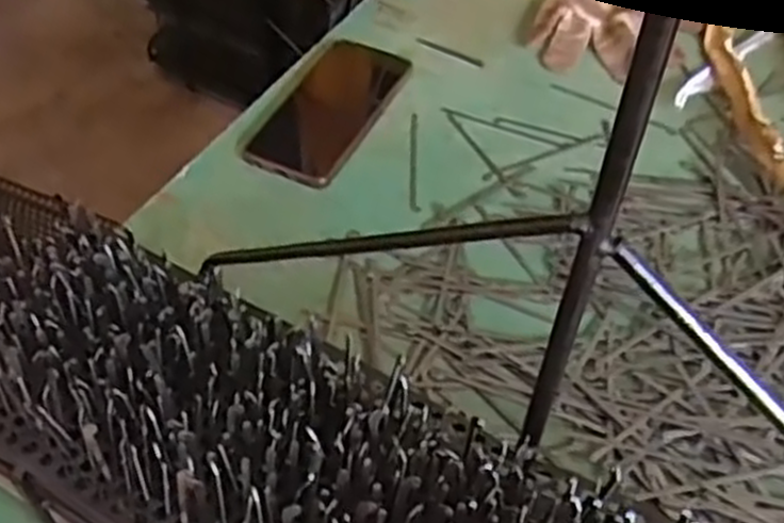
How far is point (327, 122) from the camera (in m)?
0.699
